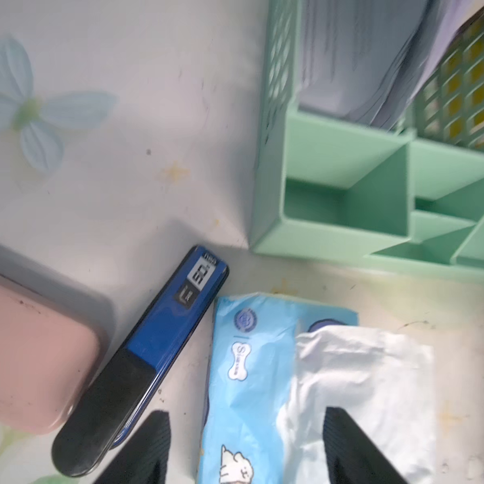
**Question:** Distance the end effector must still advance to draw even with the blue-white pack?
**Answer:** 8.2cm.

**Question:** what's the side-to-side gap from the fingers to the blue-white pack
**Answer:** Right 0.8cm.

